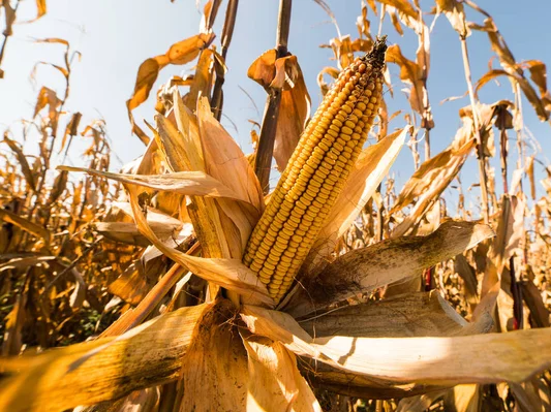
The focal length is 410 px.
How wide is the corn cob at [315, 173], so I know how far to open the claw?
(A) 3.9 centimeters (B) 2.3 centimeters
A

Length of the corn cob at [315, 173]?
(A) 80.9 centimeters (B) 17.9 centimeters (C) 8.4 centimeters (D) 38.0 centimeters
B

Say the depth of the dried corn leaf at [385, 264].
(A) 8.3 centimeters (B) 4.4 centimeters (C) 15.7 centimeters (D) 29.5 centimeters
D

